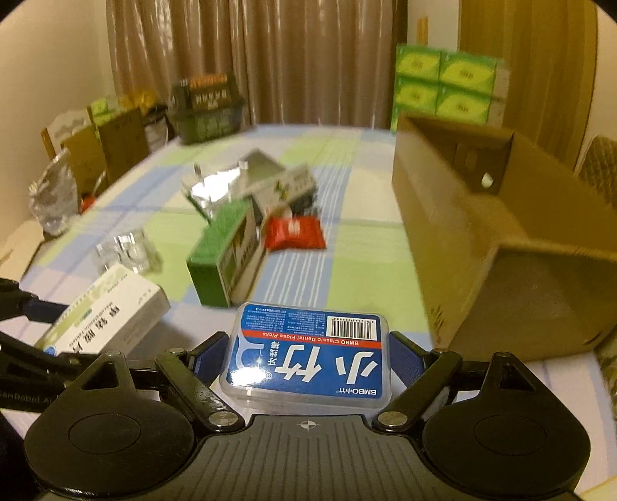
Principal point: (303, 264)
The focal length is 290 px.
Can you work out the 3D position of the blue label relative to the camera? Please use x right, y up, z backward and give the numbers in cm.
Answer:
[0.1, -3.8, -12.2]
